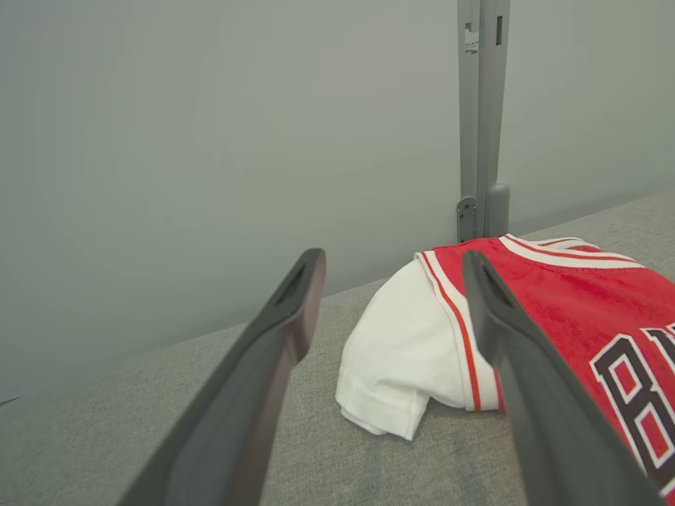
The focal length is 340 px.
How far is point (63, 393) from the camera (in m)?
0.27
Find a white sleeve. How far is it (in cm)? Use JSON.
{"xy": [399, 366], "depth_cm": 21.0}
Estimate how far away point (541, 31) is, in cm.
46.5
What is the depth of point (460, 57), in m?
0.46
